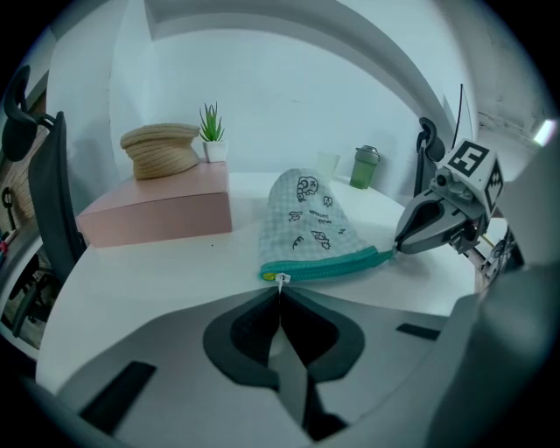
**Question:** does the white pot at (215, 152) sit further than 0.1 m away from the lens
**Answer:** Yes.

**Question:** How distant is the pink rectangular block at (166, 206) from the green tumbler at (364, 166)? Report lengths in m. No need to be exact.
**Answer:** ~0.52 m.

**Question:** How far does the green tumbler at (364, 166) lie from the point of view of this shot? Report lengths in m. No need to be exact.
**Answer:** ~0.38 m.

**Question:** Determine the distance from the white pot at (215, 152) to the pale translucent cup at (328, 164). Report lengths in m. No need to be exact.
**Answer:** ~0.34 m.

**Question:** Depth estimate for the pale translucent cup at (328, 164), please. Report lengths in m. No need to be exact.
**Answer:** ~0.40 m.

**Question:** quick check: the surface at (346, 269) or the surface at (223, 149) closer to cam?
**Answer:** The surface at (346, 269).

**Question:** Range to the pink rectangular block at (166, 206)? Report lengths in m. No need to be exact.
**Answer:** ~0.12 m.

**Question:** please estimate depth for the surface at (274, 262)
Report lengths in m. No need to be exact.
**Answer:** ~0.13 m.

